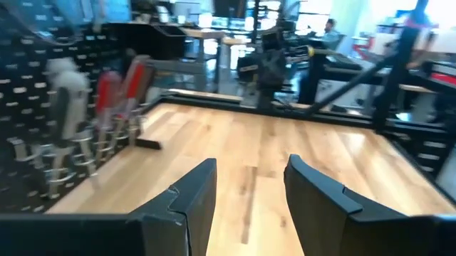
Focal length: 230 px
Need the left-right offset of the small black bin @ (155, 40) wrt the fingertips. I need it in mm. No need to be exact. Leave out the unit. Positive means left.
+137
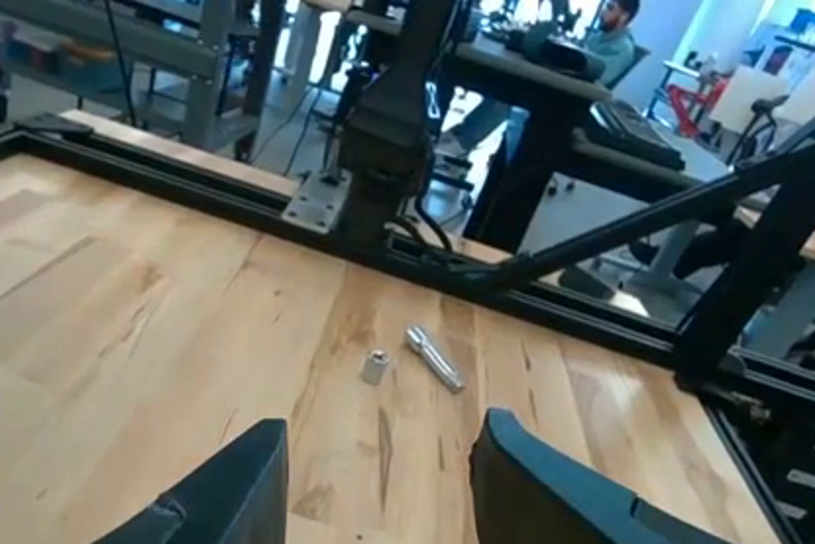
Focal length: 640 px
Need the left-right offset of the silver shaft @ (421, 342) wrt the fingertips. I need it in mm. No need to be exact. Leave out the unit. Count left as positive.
-70
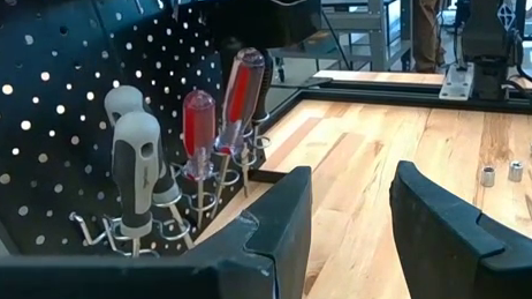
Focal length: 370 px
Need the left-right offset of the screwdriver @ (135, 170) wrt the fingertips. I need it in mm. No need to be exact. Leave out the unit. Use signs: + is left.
+125
